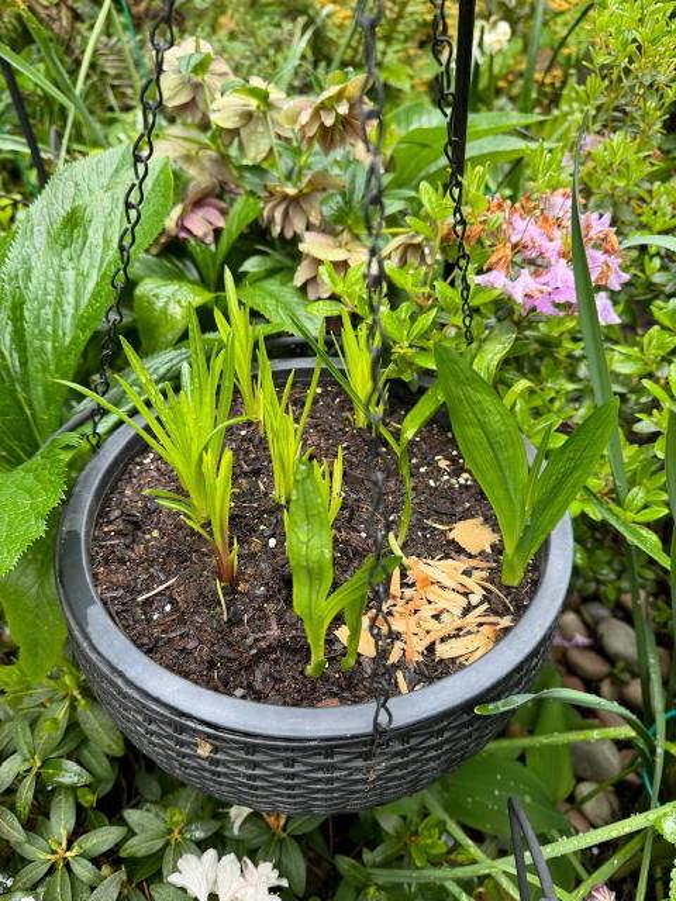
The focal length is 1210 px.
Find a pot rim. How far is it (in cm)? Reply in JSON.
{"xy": [259, 713], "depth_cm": 75.1}
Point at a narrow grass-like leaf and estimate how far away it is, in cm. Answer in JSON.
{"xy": [604, 396], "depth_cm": 90.9}
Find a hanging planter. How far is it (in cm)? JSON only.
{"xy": [286, 732], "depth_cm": 74.2}
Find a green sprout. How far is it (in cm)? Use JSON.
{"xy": [190, 439], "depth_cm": 82.2}
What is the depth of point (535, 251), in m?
0.948
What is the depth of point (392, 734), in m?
0.752
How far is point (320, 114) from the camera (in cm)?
101.7
